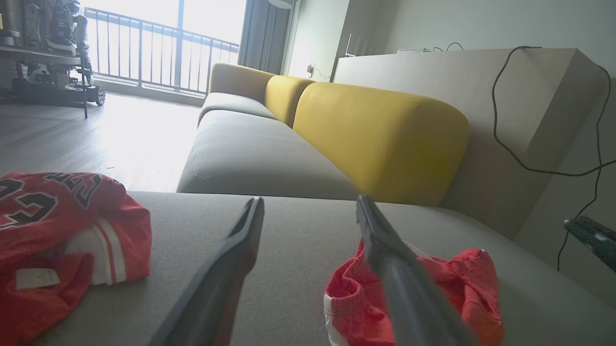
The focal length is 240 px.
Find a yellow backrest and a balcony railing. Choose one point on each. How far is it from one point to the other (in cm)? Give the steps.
Yellow backrest: at (390, 135), depth ≈ 74.8 cm
Balcony railing: at (144, 52), depth ≈ 289.0 cm
Difference in the image plane ≈ 266.0 cm
Depth difference = 289.0 − 74.8 = 214.2 cm
Total distance = √(difference in the image plane² + depth difference²) = √(266.0² + 214.2²) = 341.5 cm
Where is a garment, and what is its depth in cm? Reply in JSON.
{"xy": [358, 325], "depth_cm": 22.5}
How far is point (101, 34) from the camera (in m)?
2.679
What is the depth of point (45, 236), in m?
0.223
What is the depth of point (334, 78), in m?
1.825
